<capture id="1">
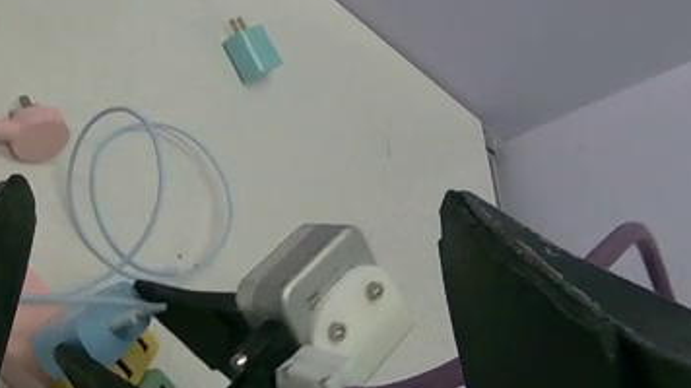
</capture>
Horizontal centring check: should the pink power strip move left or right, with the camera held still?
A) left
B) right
B

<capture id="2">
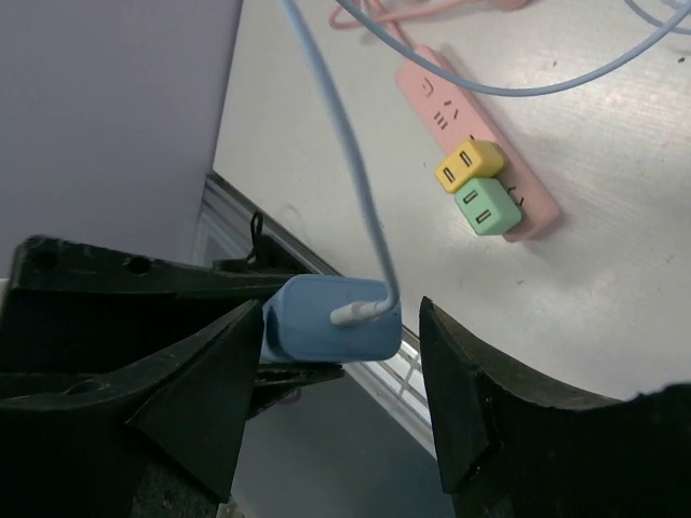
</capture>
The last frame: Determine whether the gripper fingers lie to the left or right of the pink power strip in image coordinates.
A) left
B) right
A

